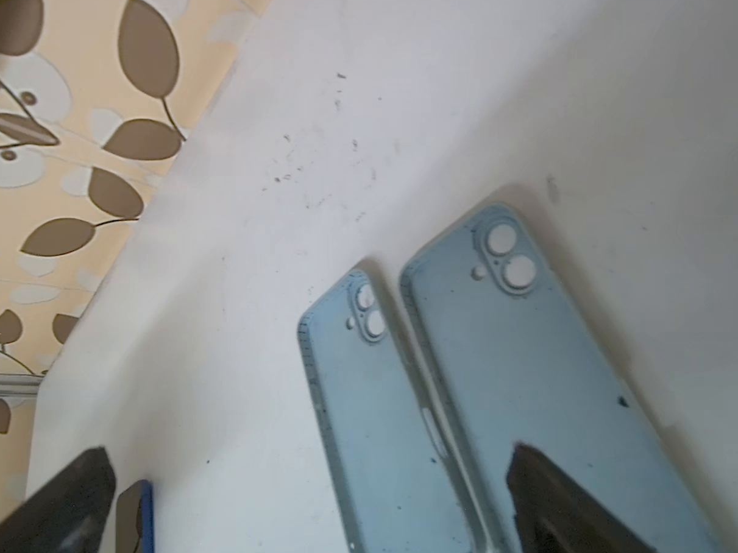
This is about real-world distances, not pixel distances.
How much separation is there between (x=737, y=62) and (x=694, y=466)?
136 mm

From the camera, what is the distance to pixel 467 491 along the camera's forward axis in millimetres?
204

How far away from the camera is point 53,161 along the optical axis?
0.49m

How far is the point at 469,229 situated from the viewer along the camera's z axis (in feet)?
0.73

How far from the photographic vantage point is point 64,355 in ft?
2.35

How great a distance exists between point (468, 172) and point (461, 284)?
5.8 centimetres

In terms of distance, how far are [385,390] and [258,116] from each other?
0.945 ft

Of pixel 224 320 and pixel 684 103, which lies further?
pixel 224 320

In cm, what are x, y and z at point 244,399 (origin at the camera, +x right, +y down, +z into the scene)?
(-10.1, 9.1, 32.4)

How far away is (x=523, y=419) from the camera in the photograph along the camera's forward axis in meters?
0.20

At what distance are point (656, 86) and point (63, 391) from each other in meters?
0.86

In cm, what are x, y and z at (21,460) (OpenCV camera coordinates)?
(-69.8, 34.7, 74.9)

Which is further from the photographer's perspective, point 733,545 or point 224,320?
point 224,320

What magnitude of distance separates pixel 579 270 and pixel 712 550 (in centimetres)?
9.2

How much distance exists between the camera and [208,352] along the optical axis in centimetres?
37.1

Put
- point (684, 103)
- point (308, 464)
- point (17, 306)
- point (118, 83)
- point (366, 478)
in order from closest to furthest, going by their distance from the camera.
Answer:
point (684, 103)
point (366, 478)
point (308, 464)
point (118, 83)
point (17, 306)

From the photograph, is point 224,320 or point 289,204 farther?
point 224,320

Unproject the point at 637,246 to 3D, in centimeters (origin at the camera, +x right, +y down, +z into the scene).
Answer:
(10.3, -1.2, 18.0)

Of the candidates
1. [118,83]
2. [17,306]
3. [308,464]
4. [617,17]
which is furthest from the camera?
[17,306]

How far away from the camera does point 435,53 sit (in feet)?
0.86

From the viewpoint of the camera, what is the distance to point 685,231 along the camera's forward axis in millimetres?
171

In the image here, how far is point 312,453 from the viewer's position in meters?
0.27

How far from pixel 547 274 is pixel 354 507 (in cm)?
15.3
